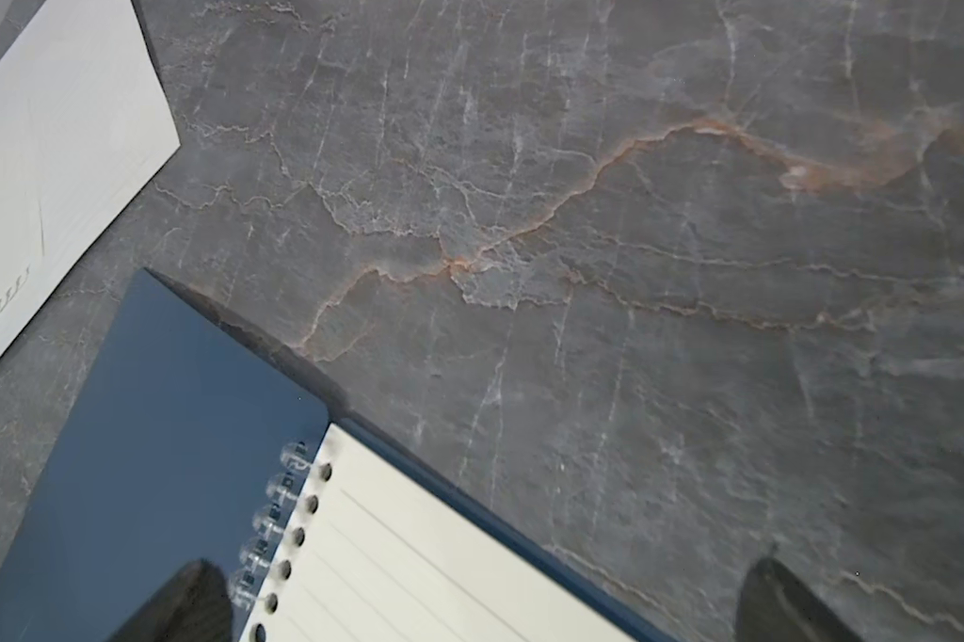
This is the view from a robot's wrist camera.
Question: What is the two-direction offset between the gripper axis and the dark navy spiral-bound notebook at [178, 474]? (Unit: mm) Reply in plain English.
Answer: The sideways and vertical offset from the gripper's axis to the dark navy spiral-bound notebook at [178, 474] is 113 mm to the left and 90 mm down.

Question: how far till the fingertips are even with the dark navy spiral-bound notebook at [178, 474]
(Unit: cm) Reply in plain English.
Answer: Along the tool axis, the dark navy spiral-bound notebook at [178, 474] sits beyond the tool tip by 10.6 cm.

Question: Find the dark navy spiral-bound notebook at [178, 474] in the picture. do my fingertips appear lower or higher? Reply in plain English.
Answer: In the picture, the fingertips appear lower than the dark navy spiral-bound notebook at [178, 474].

